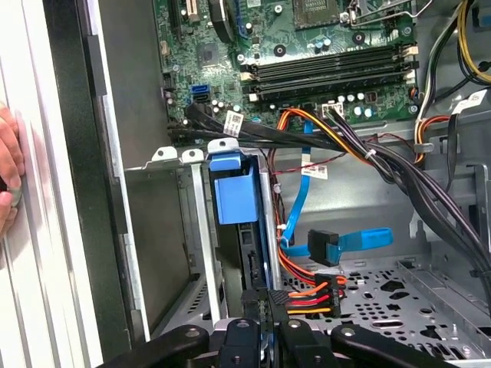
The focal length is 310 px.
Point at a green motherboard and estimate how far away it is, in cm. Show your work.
Location: (292, 47)
Opposite edges: (161, 62), (416, 62)
Span in the image = 416 - 161 = 255 px
True span ≈ 24.0 cm
Depth = focal length × true span / span in the image = 310 × 24.0 / 255 = 29.2 cm
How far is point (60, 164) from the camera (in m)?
0.352
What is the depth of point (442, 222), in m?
0.192
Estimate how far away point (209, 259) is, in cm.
17.9
